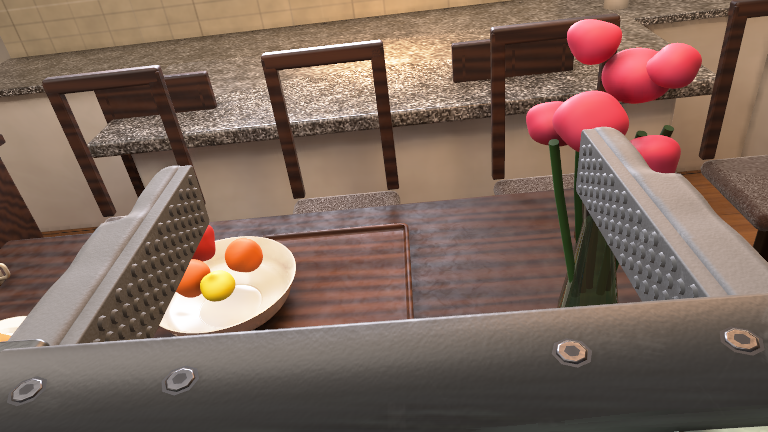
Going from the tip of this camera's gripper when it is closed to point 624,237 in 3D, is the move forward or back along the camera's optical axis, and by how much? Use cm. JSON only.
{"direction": "back", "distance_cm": 3.4}

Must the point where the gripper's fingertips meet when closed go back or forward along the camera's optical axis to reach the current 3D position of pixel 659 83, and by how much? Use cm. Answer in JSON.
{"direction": "forward", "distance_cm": 64.5}

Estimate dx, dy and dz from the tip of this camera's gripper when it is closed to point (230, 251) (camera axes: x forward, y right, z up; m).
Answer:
(1.147, -0.362, -0.095)

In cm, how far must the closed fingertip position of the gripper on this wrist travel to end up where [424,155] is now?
193.0

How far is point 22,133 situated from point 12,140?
0.081 m

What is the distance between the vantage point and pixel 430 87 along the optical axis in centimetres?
205.8

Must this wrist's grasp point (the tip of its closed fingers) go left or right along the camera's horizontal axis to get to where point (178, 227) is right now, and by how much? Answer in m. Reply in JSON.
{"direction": "left", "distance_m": 0.055}

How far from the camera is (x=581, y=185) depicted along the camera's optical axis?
0.523 ft

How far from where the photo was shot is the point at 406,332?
76mm

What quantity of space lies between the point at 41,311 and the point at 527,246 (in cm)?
145.2

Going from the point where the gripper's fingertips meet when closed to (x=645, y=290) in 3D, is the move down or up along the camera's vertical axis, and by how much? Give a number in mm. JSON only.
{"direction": "down", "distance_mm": 27}

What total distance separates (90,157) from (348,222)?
34.84 inches

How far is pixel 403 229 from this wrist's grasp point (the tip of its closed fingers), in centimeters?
143.4

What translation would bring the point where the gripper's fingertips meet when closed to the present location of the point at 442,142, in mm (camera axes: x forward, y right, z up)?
(1883, 215, 259)

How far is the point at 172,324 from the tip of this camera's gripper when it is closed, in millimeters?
1288

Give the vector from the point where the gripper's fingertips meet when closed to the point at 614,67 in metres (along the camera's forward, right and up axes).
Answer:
(0.690, 0.353, 0.217)

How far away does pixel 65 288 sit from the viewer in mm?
114

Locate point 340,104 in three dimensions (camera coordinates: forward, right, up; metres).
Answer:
(2.017, -0.158, 0.405)

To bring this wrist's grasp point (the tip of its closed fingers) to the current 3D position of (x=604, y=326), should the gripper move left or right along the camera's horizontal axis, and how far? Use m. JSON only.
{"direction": "right", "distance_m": 0.028}

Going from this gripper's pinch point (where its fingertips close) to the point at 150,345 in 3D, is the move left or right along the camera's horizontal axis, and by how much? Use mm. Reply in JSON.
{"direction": "left", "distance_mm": 34}
